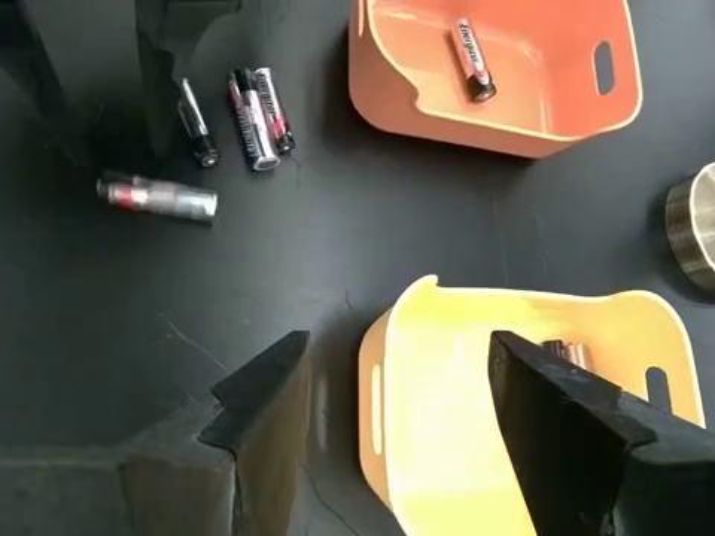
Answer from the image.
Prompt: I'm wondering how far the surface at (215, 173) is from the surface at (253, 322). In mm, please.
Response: 72 millimeters

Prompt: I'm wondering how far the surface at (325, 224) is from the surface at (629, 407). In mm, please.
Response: 181 millimeters

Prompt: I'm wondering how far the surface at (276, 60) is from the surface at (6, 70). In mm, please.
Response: 125 millimeters

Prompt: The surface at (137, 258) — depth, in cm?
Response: 20.5 centimeters

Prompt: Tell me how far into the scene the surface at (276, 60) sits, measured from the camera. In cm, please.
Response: 25.0 centimeters

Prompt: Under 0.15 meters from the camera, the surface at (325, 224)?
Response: nope

